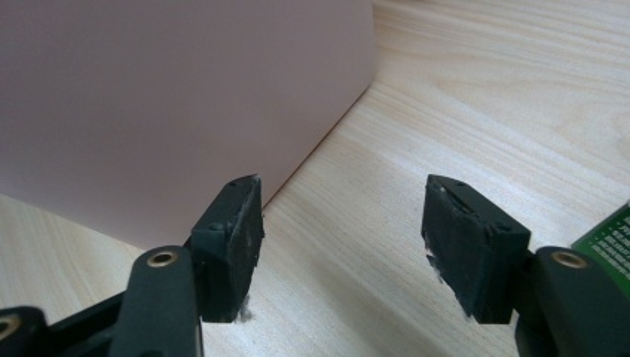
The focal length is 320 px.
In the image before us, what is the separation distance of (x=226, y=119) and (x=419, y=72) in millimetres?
113

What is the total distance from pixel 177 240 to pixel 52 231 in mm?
133

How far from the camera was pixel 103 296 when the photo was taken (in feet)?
0.503

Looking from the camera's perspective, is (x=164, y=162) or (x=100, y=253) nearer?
(x=164, y=162)

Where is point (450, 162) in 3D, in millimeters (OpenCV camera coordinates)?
(61, -7, 144)

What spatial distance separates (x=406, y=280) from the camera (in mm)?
124

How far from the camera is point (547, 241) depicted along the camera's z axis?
0.390 ft

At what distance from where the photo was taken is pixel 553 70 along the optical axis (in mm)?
154

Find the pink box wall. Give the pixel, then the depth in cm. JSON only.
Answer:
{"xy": [149, 95], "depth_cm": 8.8}

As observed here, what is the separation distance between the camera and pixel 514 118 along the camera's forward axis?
147 millimetres

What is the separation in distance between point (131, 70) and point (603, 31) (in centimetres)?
20.7

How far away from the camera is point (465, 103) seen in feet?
0.515

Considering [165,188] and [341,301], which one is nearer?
[165,188]

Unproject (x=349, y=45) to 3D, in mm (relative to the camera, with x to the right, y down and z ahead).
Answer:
(16, -60, 146)

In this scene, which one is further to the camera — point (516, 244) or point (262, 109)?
point (262, 109)

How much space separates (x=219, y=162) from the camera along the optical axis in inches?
4.29

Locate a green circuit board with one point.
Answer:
[605,238]

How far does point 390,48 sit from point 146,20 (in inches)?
5.65

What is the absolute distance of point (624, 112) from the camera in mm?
135
